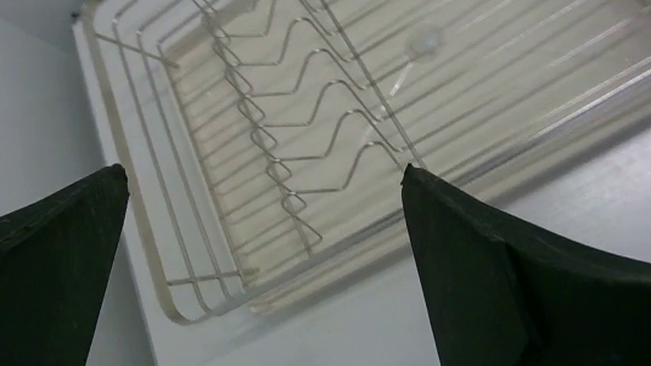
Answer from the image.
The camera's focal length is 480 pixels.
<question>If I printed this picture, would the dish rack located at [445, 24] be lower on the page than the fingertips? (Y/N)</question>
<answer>N</answer>
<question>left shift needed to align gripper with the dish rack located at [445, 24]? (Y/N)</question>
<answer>N</answer>
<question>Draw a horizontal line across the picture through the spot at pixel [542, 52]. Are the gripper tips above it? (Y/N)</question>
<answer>N</answer>
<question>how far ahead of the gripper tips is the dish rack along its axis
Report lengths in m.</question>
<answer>Approx. 0.239 metres</answer>
